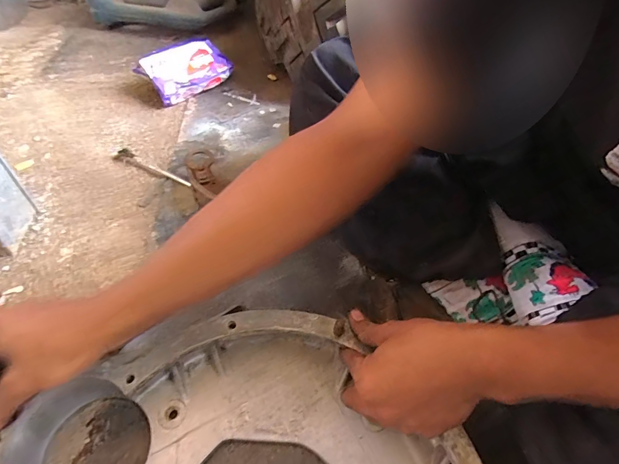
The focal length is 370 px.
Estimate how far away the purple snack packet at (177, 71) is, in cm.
71.1
